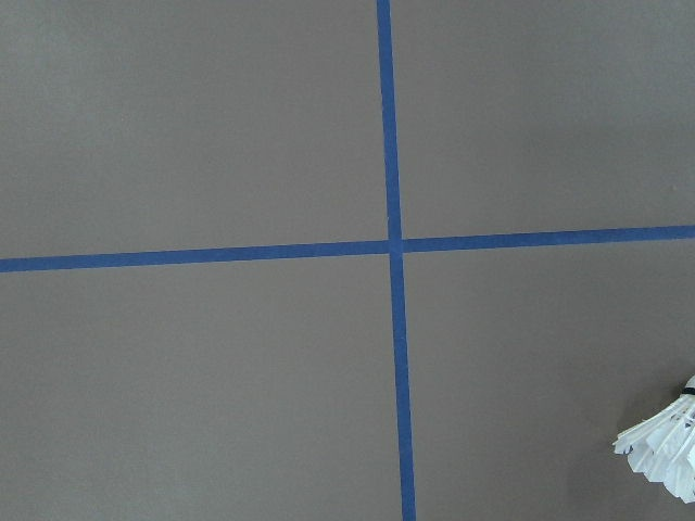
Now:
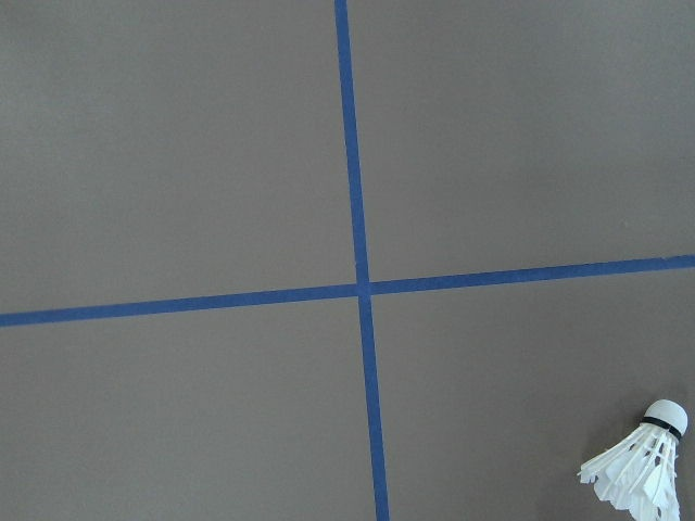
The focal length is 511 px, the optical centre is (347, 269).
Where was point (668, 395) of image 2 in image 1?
out of view
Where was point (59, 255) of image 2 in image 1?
[77, 201]
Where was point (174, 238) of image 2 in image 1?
[198, 186]
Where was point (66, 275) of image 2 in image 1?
[85, 221]
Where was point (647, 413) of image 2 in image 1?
[688, 383]
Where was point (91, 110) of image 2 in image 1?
[114, 48]
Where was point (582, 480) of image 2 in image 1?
[616, 450]
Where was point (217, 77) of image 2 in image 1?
[248, 17]
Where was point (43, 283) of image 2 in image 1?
[61, 230]
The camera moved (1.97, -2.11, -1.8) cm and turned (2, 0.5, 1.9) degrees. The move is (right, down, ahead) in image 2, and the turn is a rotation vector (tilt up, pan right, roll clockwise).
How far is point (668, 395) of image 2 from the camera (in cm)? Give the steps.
Match in image 1: out of view, so can't triangulate
Depth by eye: about 39.5 cm
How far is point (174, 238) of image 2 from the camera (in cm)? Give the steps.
Match in image 1: (198, 186)
Lens distortion: small
With the camera's turn undone = (198, 186) rotated by (-2, -0.5, -1.9) degrees = (192, 209)
Parallax in y = 209 - 238 = -29 px
Pixels from centre = 209 - 269 = -60 px
Depth = (focal length * move down - pixels from centre * move ahead) / parallax = (511 * (-2.11) - (-60) * (-1.8)) / (-29) = (-1078.21 - 108) / (-29) = -1186.21 / (-29) = 40.9 cm
